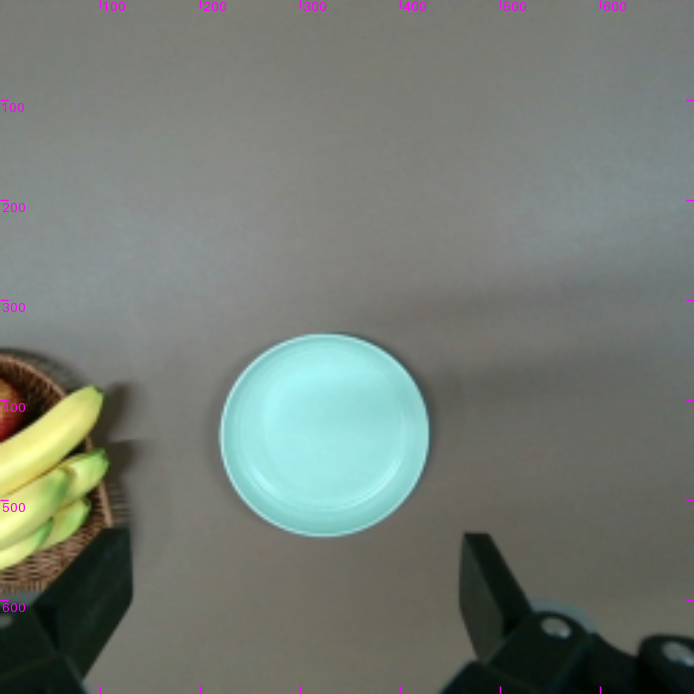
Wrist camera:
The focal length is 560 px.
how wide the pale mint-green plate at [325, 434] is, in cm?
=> 20.3
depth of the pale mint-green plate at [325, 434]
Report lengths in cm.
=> 55.3
